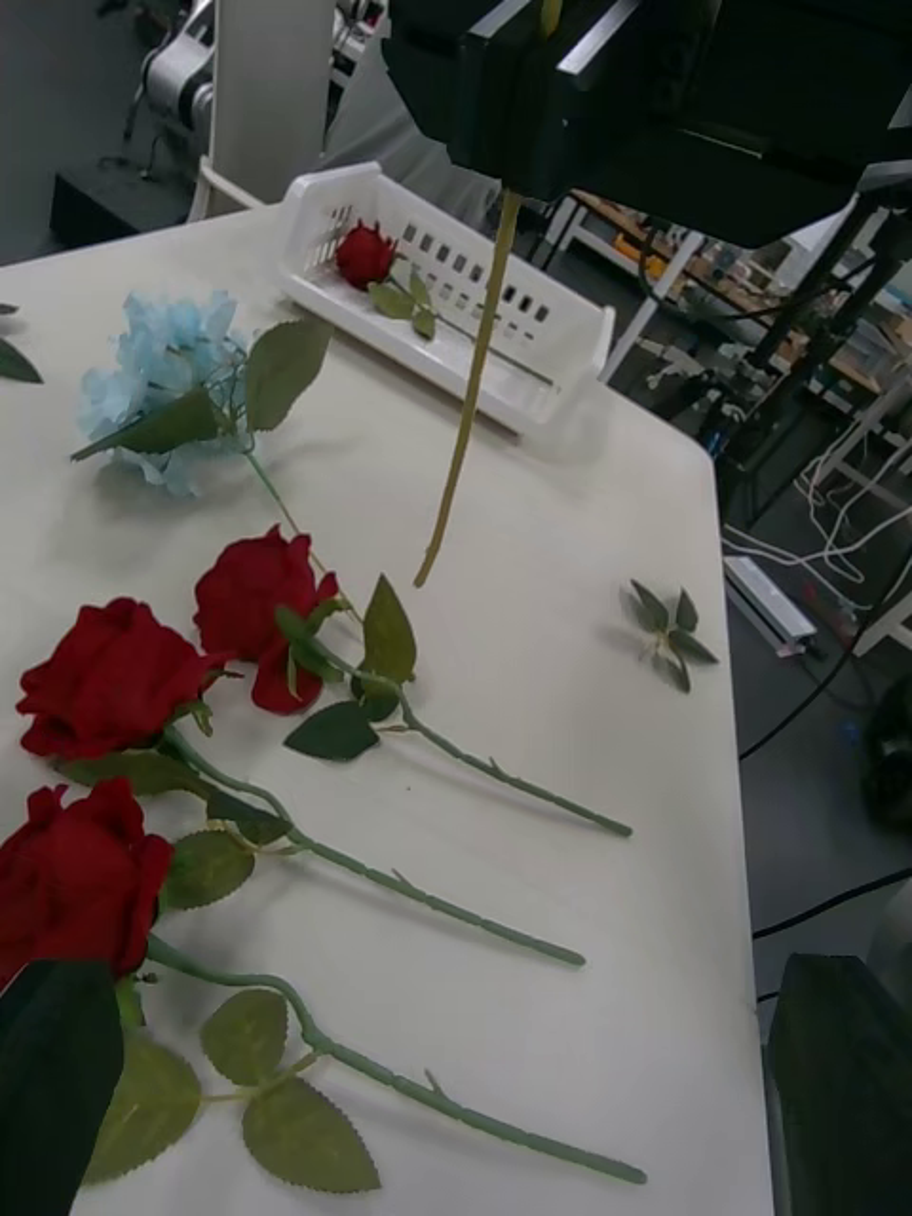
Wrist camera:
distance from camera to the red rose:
34.3 in
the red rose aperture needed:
2.7 in
